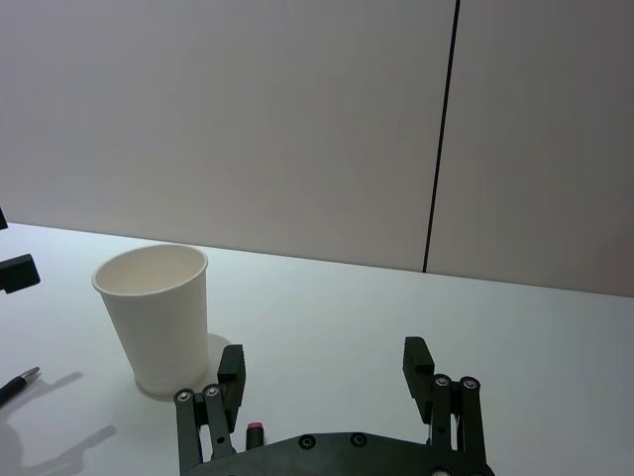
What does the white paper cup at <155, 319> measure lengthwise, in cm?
12.7
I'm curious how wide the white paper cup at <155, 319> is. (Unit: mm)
72
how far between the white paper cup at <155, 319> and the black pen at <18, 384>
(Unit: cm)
15.9
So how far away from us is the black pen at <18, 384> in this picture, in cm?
33.4
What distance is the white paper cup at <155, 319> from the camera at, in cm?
28.8
